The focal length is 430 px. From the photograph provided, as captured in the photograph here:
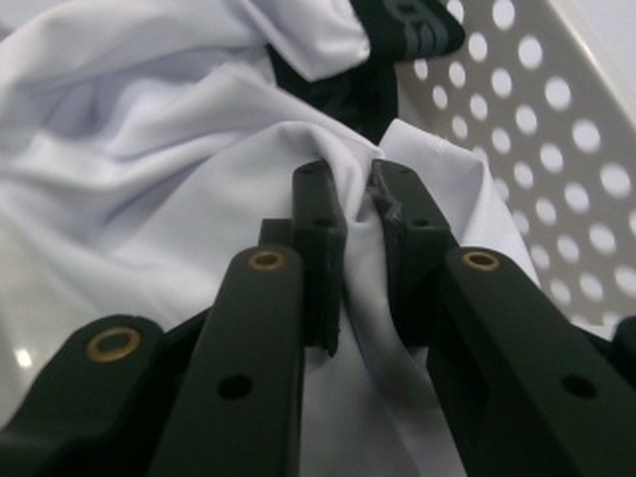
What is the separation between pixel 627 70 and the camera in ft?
0.709

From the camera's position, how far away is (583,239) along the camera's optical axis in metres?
0.141

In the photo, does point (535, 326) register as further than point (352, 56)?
No

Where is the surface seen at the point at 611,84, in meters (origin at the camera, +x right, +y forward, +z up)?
(0.077, 0.111, 0.040)

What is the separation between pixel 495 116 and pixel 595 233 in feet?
0.169

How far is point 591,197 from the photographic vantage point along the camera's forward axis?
13.1 centimetres

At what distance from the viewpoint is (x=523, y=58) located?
0.131m

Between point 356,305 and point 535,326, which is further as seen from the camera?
point 356,305

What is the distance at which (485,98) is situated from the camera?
15.2 centimetres

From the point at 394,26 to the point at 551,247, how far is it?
9.6cm

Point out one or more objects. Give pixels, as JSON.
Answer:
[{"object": "white cloth", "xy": [199, 179]}]

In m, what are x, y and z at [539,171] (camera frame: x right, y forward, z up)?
(0.075, 0.146, 0.023)

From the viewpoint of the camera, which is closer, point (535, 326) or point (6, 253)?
point (535, 326)

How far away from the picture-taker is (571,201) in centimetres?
13.9

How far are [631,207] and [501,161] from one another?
4.9 centimetres

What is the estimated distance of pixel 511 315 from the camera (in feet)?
0.219

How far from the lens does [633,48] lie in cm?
21.9
